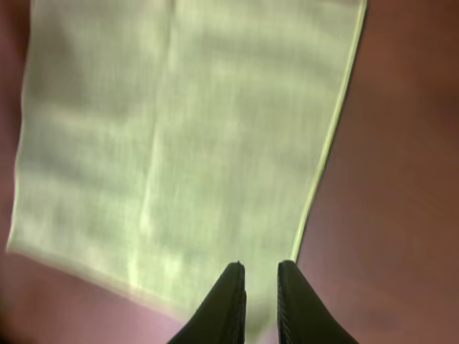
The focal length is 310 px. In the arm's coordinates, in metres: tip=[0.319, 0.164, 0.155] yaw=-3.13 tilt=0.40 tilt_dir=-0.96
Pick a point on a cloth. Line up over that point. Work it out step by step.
Cloth: pixel (185, 90)
Spot straight below the gripper: (306, 193)
Offset right in the image ≈ -0.107 m
Offset up in the image ≈ 0.087 m
Image right, in the arm's axes = (cos(yaw), sin(yaw)) = (cos(-3.13), sin(-3.13)) = (-1.000, -0.012)
Image up, in the arm's axes = (-sin(yaw), cos(yaw)) = (0.012, -1.000)
Move = offset right * image right + offset up * image up = -0.107 * (-1.000, -0.012) + 0.087 * (0.012, -1.000) = (0.108, -0.086) m
Goal = tip + move = (0.319, 0.164) + (0.108, -0.086) = (0.427, 0.078) m
Length of the move = sqrt(0.108^2 + (-0.086)^2) = 0.138 m
Lined up before moving (within 0.02 m)? 0.138 >= 0.02, so no
